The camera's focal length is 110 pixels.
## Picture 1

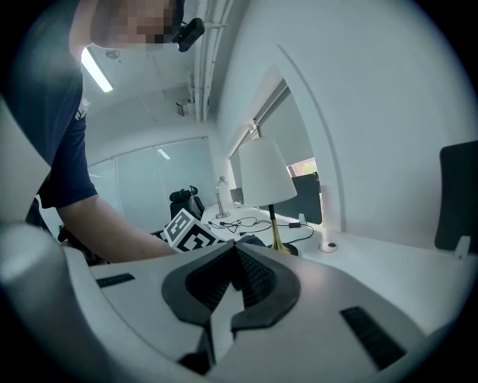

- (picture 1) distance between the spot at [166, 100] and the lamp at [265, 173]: 10.9ft
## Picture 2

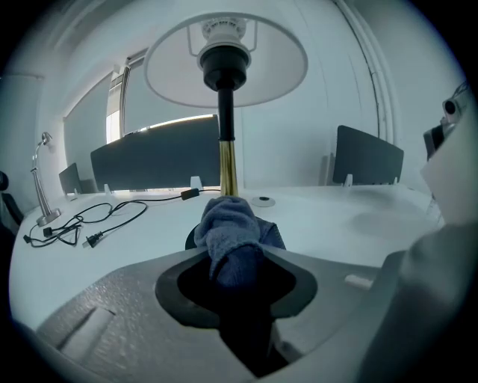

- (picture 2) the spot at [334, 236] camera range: 0.6ft
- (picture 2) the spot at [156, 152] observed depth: 1.2ft
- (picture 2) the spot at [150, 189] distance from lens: 1.4ft
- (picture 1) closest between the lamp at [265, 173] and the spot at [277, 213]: the lamp at [265, 173]
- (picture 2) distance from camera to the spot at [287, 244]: 0.5ft
